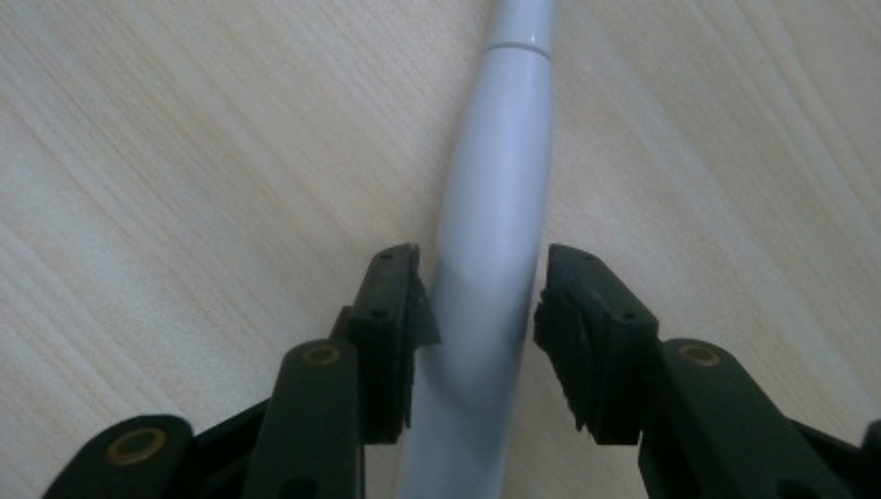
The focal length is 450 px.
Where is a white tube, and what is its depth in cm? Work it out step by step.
Pixel: (497, 188)
Endpoints: (439, 243), (538, 259)
Size in the image = √((538 − 439)² + (259 − 243)²) = 100 px
Actual size ≈ 2.0 cm
Distance = focal length × actual size ÷ size in the image = 450 × 2.0 ÷ 100 = 9.0 cm
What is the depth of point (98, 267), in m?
0.117
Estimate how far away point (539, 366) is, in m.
0.128
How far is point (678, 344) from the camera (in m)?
0.069
